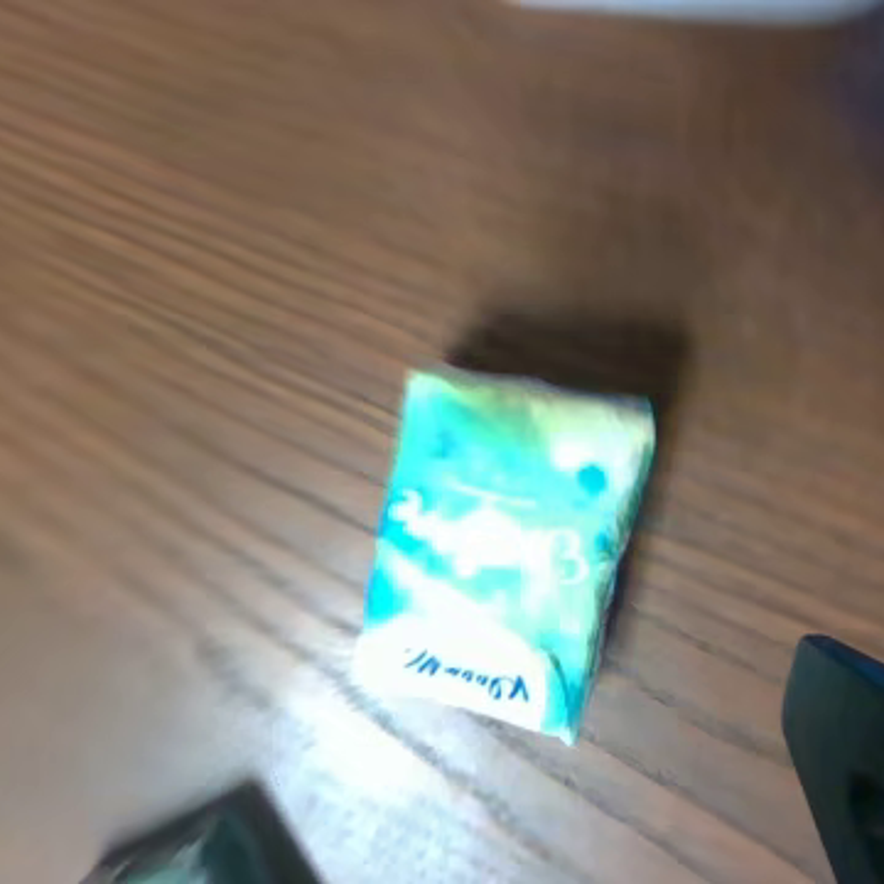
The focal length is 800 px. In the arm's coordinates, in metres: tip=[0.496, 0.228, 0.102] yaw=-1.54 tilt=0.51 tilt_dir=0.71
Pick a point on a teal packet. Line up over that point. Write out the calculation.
Teal packet: at (511, 553)
Spot straight below the gripper: (478, 592)
Error right in the picture ≈ 0.007 m
Error up in the picture ≈ 0.009 m
Picture right, in the arm's axes = (cos(yaw), sin(yaw)) = (cos(-1.54), sin(-1.54)) = (0.031, -1.000)
Picture up, in the arm's axes = (-sin(yaw), cos(yaw)) = (1.000, 0.031)
Move = error right × picture right + error up × picture up = 0.007 × (0.031, -1.000) + 0.009 × (1.000, 0.031) = (0.009, -0.007) m
New position = tip + move = (0.496, 0.228) + (0.009, -0.007) = (0.505, 0.221) m
Distance to move = √(0.009² + (-0.007)²) = 0.011 m
Already lined up (within 0.02 m)? 0.011 < 0.02, so yes
